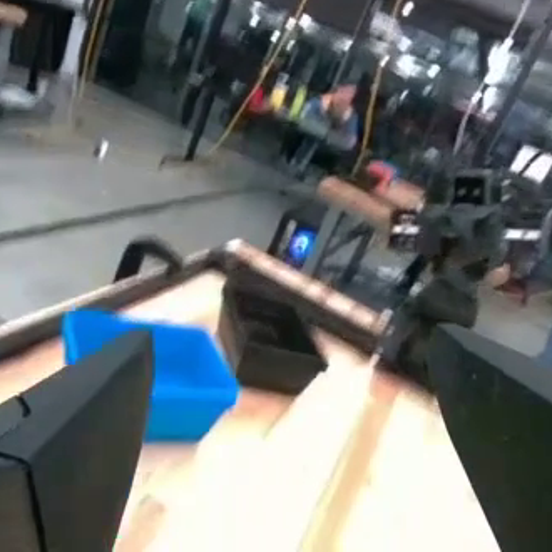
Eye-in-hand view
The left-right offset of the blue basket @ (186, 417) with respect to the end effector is 62 mm to the left.
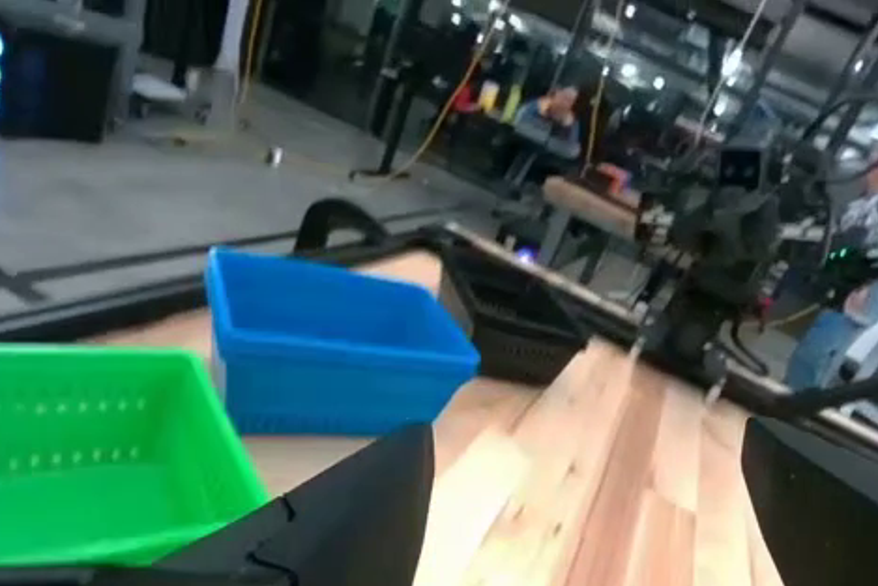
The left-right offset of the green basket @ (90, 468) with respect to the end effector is 222 mm to the left.
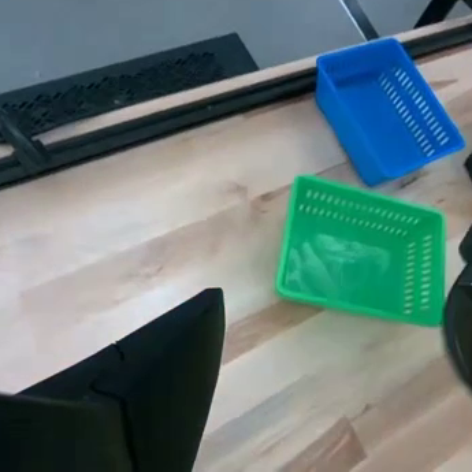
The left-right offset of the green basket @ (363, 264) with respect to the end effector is 55 mm to the right.
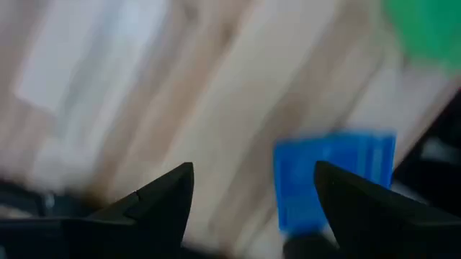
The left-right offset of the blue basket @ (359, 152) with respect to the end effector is 164 mm to the right.
